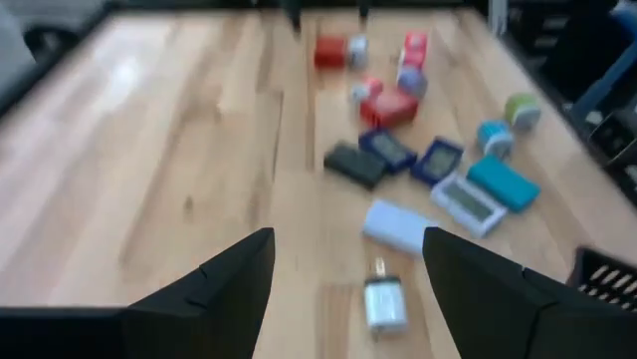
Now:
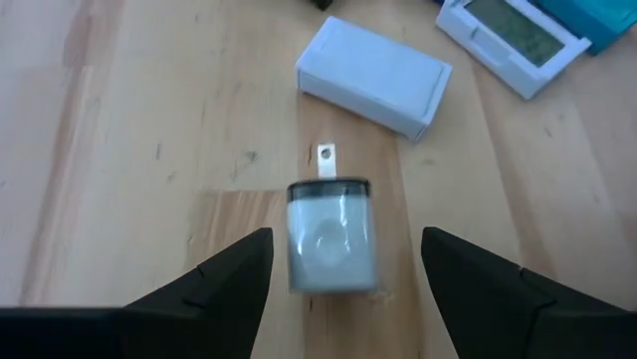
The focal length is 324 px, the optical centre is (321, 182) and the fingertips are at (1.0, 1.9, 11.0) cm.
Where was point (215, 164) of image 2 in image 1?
[325, 271]
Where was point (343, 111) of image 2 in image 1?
[385, 246]
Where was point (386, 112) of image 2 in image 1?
[407, 246]
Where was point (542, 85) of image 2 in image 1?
[484, 233]
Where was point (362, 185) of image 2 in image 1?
[397, 279]
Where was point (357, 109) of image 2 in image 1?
[393, 245]
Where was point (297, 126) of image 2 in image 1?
[363, 252]
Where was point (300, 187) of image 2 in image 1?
[373, 280]
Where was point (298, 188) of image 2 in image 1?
[372, 281]
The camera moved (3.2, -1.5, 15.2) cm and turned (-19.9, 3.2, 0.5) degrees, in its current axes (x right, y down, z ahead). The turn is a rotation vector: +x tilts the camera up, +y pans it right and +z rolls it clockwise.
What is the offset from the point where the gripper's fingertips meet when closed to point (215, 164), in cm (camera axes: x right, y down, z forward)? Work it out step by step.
Match in image 1: (325, 271)
Lens distortion: small
With the camera's turn undone = (325, 271) rotated by (19.9, -3.2, -0.5) degrees = (307, 156)
Disparity in x = 307 - 215 = 92 px
Pixels from centre = 307 - 321 = -14 px
Depth = (focal length * move right - pixels from centre * move ahead) / disparity = (324 * 3.2 - (-14) * 15.2) / 92 = (1036.8 - (-212.8)) / 92 = 1249.6 / 92 = 13.6 cm
Right of the camera = (x - centre x) * depth / focal length = (215 - 321) * 13.6 / 324 = -4.4 cm
Down from the camera = (y - centre y) * depth / focal length = (164 - 182) * 13.6 / 324 = -0.8 cm
Offset = (right, down, depth) - fingertips = (-4.4, -0.8, 13.6) - (1.0, 1.9, 11.0) = (-5.4, -2.7, 2.6) cm
If I closed now, would that point be between the fingertips? no
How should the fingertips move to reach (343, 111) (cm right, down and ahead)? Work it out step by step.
Match in image 1: (385, 246)
Lens distortion: small
With the camera's turn undone = (385, 246) rotated by (19.9, -3.2, -0.5) degrees = (366, 132)
Disparity in x = 366 - 343 = 23 px
Pixels from centre = 366 - 321 = 45 px
Depth = (focal length * move right - pixels from centre * move ahead) / disparity = (324 * 3.2 - 45 * 15.2) / 23 = (1036.8 - 684) / 23 = 352.8 / 23 = 15.3 cm
Right of the camera = (x - centre x) * depth / focal length = (343 - 321) * 15.3 / 324 = 1.0 cm
Down from the camera = (y - centre y) * depth / focal length = (111 - 182) * 15.3 / 324 = -3.4 cm
Offset = (right, down, depth) - fingertips = (1.0, -3.4, 15.3) - (1.0, 1.9, 11.0) = (0.0, -5.3, 4.3) cm
If I closed now, would that point be between the fingertips? no
